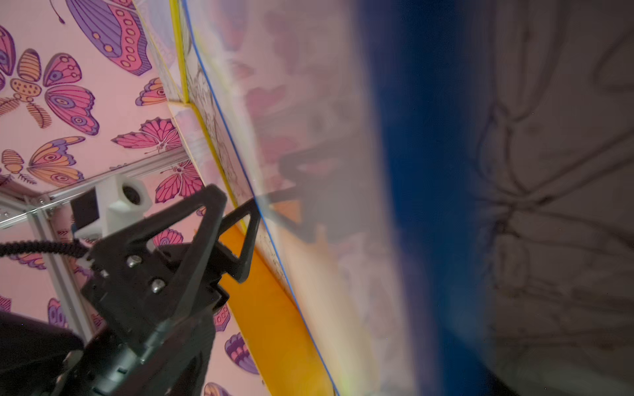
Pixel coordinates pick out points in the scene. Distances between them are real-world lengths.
Measure the straight-line distance from the spot at pixel 103,218 to the spot at pixel 105,96. A rough figure will do.
Answer: ~439 mm
Measure the straight-line distance from the spot at pixel 192,71 to the spot at pixel 178,357. A rough figure will do.
Answer: ~253 mm
Measure the straight-line distance from the spot at pixel 258,264 to the spot at pixel 249,244. A rough figure will do.
Answer: ~142 mm
Which has the larger distance to the camera, the spot at pixel 105,96 or the spot at pixel 258,264?
Answer: The spot at pixel 105,96
